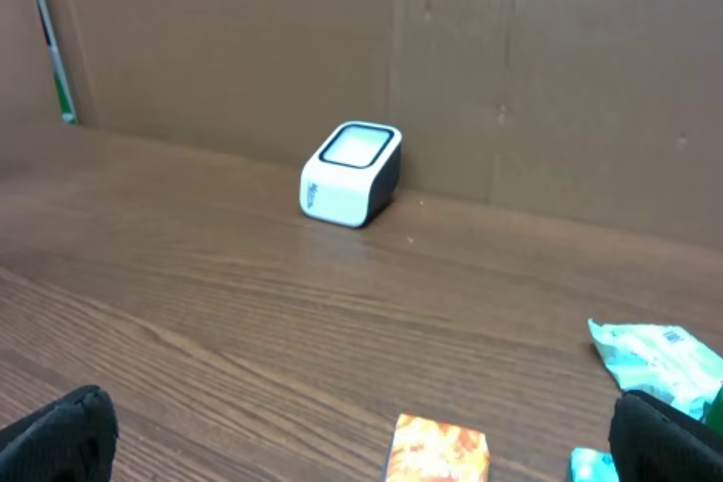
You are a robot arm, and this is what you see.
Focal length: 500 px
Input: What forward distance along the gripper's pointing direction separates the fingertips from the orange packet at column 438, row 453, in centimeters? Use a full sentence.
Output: Measured along the approach axis, the fingertips are short of the orange packet at column 438, row 453 by 12.3 cm.
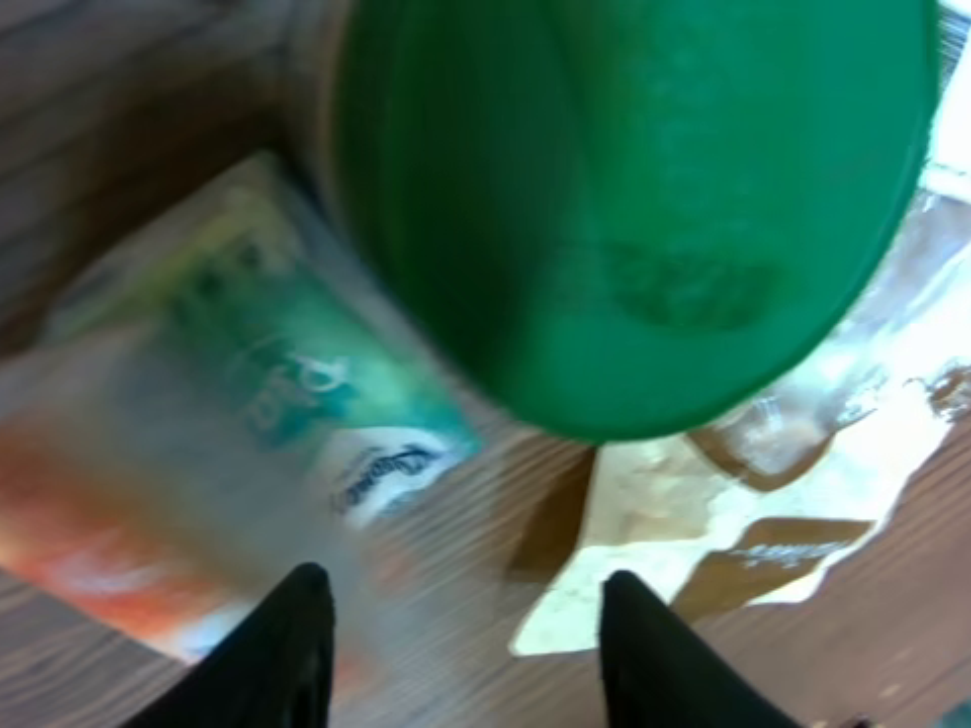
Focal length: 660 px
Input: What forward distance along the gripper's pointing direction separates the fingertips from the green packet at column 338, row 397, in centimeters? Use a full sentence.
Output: Measured along the approach axis, the fingertips are short of the green packet at column 338, row 397 by 3.9 cm.
